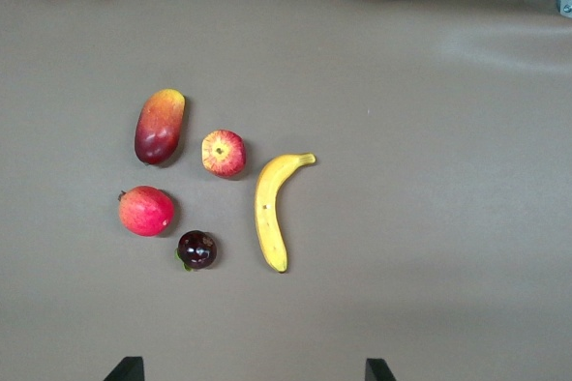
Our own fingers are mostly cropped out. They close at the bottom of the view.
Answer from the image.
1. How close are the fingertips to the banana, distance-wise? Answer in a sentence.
Measured at the fingertips, my distance to the banana is 44.6 centimeters.
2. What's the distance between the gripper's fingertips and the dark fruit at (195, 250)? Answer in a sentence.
The dark fruit at (195, 250) sits 42.4 centimeters from the gripper's fingertips.
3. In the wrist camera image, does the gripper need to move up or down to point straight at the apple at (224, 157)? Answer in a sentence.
In the camera picture, the vertical way to aim at the apple at (224, 157) is up.
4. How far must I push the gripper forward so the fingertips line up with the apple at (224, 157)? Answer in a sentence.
The remaining forward travel before the fingers are even with the apple at (224, 157) is 40.0 centimeters.
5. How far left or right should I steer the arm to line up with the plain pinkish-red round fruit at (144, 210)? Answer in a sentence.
The left-right offset of the plain pinkish-red round fruit at (144, 210) with respect to the end effector is 18.8 centimeters left.
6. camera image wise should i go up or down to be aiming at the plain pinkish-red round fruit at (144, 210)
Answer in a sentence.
The gripper, to aim squarely at the plain pinkish-red round fruit at (144, 210), must move in the image up.
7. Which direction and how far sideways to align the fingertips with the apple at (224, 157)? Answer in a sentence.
Measured sideways from the fingers, the position of the apple at (224, 157) is 7.0 centimeters left.
